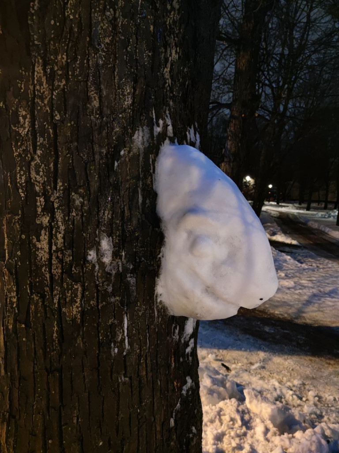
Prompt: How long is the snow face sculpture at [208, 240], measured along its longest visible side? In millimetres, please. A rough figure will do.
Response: 340

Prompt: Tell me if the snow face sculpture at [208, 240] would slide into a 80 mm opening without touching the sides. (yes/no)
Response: No.

